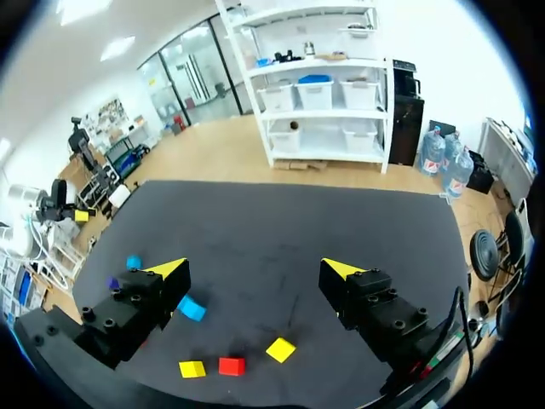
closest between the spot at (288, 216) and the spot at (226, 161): spot at (288, 216)
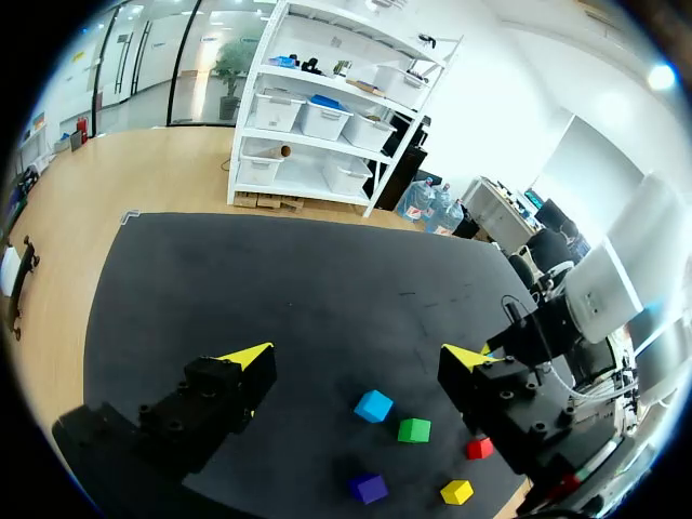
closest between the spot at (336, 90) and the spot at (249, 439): spot at (249, 439)
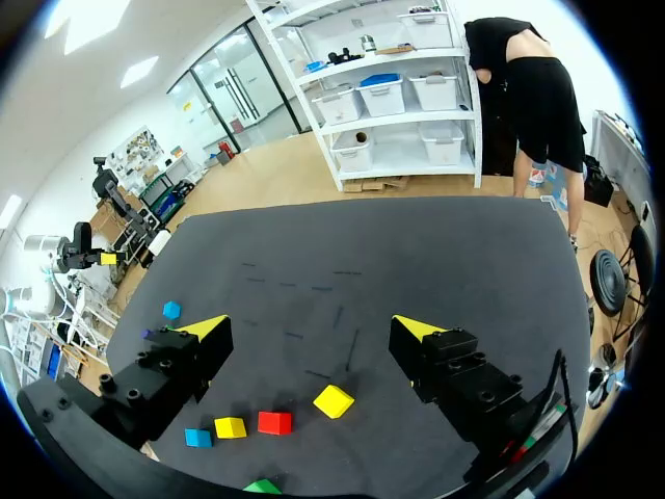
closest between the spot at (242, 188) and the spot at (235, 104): spot at (242, 188)
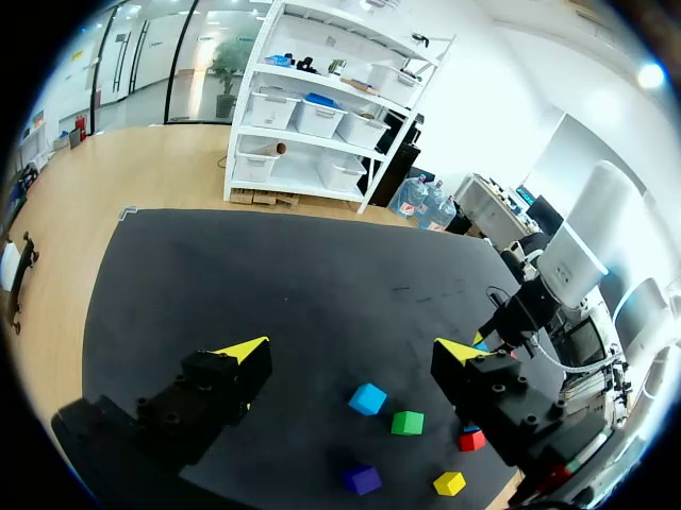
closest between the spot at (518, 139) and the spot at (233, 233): spot at (233, 233)
